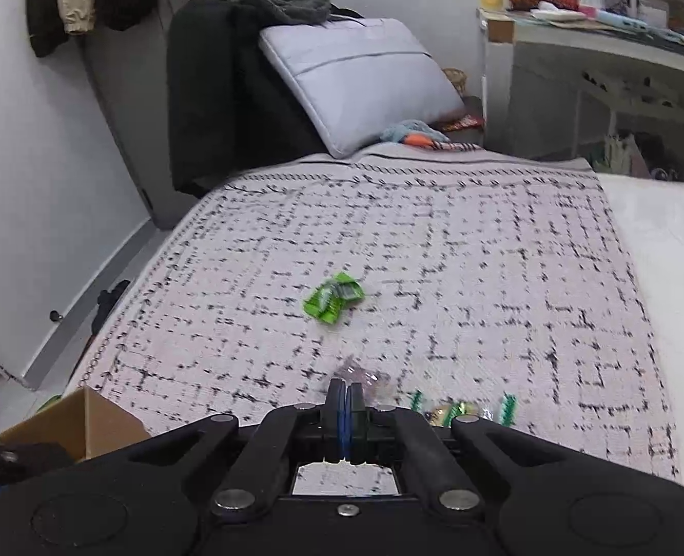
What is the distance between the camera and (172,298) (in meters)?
0.454

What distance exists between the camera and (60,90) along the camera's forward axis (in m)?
1.010

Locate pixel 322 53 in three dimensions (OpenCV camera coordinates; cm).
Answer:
(-3.5, -39.4, 58.8)

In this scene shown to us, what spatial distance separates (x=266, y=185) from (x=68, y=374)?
1026 millimetres

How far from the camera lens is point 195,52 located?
0.529m

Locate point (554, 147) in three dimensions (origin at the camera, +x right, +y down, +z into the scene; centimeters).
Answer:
(54.0, -33.9, 82.9)

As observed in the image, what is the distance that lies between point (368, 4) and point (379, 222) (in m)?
0.683

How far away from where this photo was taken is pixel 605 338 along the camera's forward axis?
277mm

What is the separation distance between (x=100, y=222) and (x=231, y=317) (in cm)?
126.0

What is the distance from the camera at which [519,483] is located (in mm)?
55

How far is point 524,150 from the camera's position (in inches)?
34.16

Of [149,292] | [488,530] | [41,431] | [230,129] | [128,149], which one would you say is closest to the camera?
[488,530]

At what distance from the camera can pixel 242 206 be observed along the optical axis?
0.578 metres

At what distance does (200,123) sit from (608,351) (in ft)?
2.124

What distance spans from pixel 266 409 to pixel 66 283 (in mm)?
1287

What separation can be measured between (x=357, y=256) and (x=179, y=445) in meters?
0.369

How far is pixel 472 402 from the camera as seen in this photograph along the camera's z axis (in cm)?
26.9

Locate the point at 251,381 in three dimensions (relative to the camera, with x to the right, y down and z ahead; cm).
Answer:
(-8.5, 9.6, 34.2)

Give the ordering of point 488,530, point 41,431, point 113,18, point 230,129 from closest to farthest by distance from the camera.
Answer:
point 488,530 → point 41,431 → point 230,129 → point 113,18

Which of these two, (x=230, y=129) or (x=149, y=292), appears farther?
(x=230, y=129)

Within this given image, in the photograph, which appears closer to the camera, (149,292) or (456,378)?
(456,378)

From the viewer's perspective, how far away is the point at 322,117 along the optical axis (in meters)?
0.574

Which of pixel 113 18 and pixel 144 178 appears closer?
pixel 113 18
